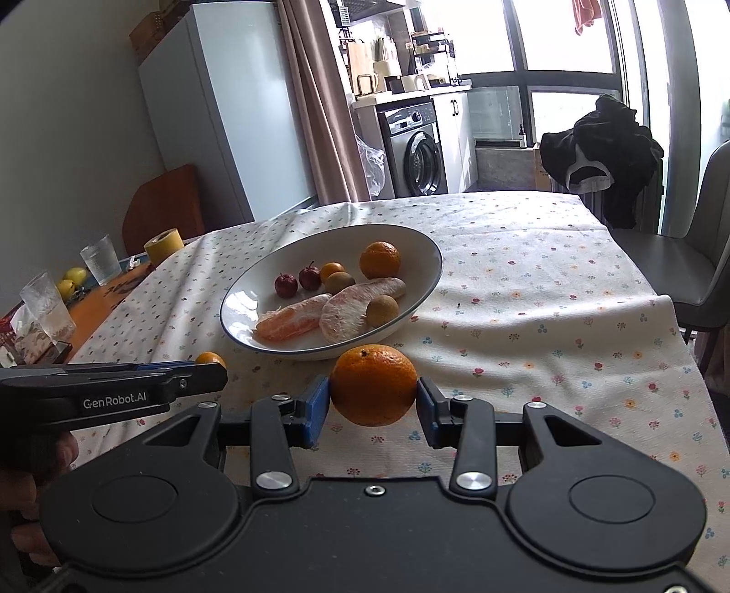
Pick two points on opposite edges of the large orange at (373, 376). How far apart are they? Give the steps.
True span ≈ 3.4 cm
Edge pixels: (373, 345), (373, 426)
Span in the image = 426 - 345 = 81 px
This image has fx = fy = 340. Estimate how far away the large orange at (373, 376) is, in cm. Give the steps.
Distance from the camera = focal length * true span / span in the image = 340 * 3.4 / 81 = 14.3 cm
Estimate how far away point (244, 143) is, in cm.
98.2
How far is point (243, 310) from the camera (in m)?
0.307
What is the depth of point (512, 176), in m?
2.468
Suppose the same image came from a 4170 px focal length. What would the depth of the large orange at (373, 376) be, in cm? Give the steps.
Distance from the camera = focal length * true span / span in the image = 4170 * 3.4 / 81 = 175.0 cm
